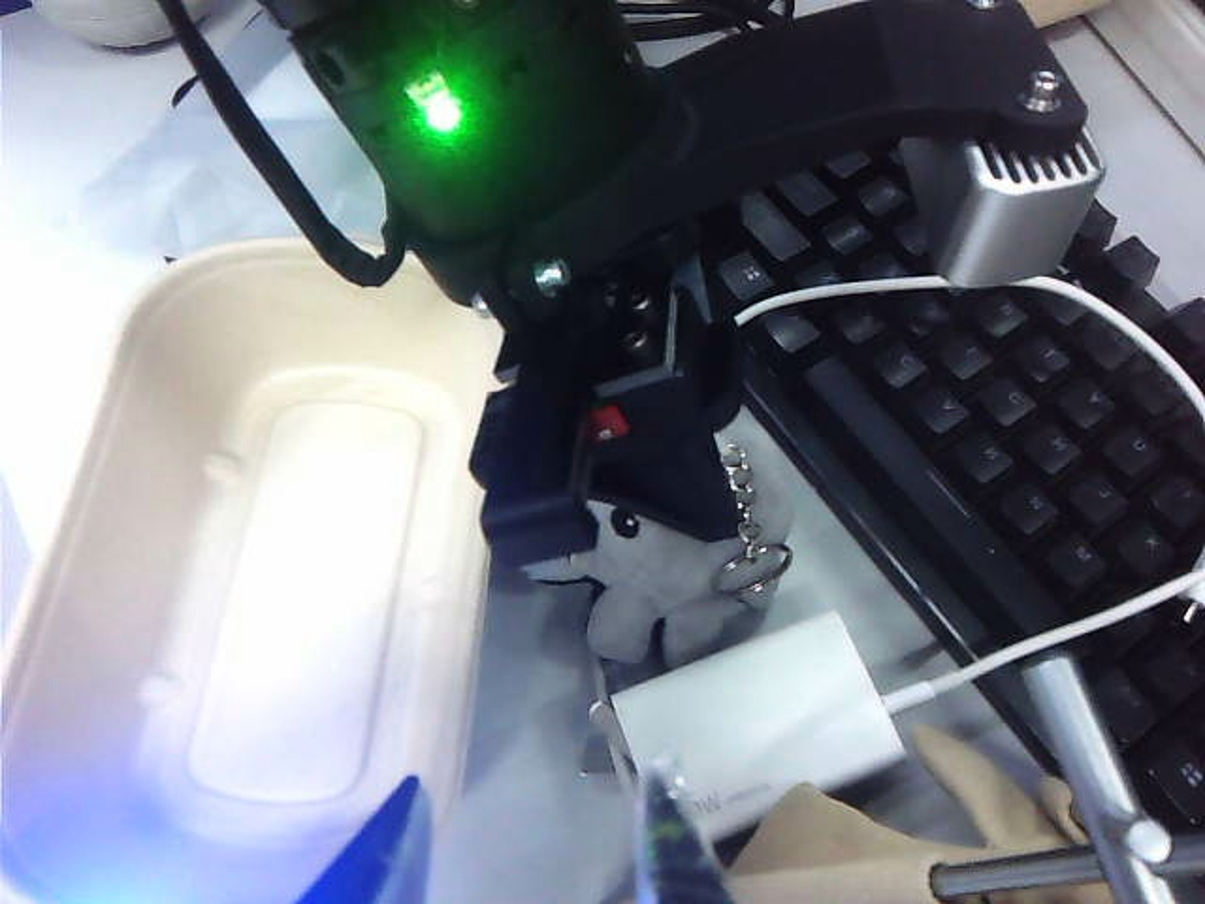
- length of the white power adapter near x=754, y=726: 2.2 inches.
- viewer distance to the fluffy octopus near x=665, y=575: 9.3 inches.
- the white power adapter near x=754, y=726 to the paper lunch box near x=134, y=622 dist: 6.9 inches.
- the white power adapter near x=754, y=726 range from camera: 8.8 inches.
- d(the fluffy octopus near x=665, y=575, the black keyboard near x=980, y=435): 4.3 inches.
